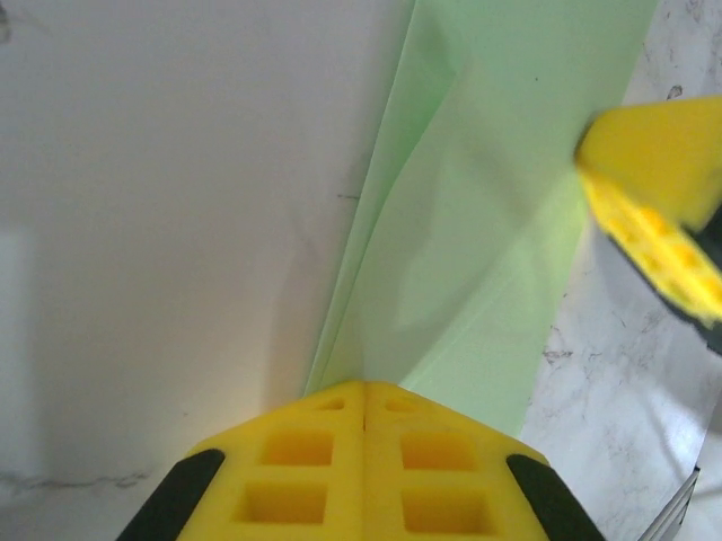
> Estimate the camera's range to the sheet seen at <485, 225>.
10.7 cm
> Give me the depth of the surface at <134, 186>.
5.5 cm
> Need the farther of the surface at <666, 189> and the surface at <147, 163> from the camera.
the surface at <666, 189>
